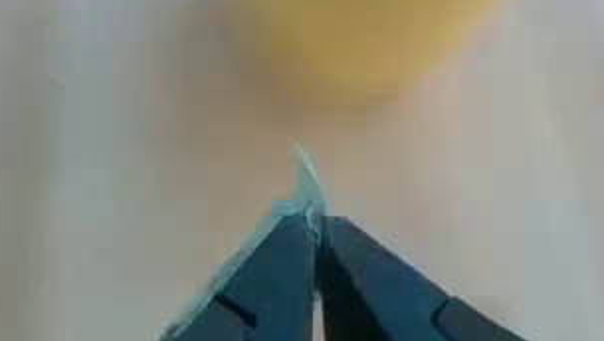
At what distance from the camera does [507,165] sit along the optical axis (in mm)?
205

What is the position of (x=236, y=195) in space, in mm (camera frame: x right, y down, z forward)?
(-20, 7, 198)

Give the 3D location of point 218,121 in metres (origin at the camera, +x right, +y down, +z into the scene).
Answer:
(-0.027, -0.016, 0.206)

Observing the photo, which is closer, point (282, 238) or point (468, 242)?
point (282, 238)

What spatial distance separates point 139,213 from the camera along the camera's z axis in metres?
0.19

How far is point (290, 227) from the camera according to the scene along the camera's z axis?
10.1cm

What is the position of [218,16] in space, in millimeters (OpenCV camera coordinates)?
(-29, -53, 220)

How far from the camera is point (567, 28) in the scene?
8.78 inches

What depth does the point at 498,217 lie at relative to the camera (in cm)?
19.9

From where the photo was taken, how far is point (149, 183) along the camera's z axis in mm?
198

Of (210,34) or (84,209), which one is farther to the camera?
(210,34)

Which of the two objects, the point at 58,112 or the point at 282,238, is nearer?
the point at 282,238

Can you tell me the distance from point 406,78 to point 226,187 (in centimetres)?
6.8

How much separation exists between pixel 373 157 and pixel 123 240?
81mm

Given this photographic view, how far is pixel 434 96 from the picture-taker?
0.695ft

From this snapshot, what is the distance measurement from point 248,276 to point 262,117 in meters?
0.13

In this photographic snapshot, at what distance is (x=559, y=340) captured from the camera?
0.19m

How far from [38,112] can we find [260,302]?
0.16 meters

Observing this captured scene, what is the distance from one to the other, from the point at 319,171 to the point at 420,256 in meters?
0.04

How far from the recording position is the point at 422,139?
8.12 inches

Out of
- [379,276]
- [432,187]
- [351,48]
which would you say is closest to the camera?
[379,276]

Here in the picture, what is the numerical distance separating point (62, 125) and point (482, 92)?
13.7cm

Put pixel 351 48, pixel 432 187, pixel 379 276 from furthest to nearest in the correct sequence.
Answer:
pixel 432 187 > pixel 351 48 > pixel 379 276
